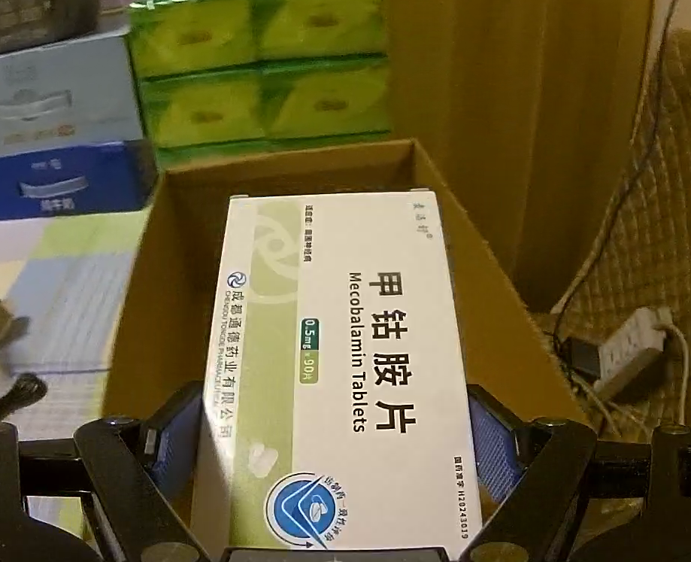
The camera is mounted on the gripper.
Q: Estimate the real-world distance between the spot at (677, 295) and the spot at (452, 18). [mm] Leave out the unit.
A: 505
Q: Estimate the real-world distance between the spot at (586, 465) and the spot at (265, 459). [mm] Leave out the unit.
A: 72
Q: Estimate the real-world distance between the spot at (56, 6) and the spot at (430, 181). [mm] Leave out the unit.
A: 444
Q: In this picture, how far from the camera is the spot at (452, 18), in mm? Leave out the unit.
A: 731
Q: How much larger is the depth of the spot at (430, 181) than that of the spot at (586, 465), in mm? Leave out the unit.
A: 344
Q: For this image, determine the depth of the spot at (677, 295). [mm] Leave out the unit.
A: 691
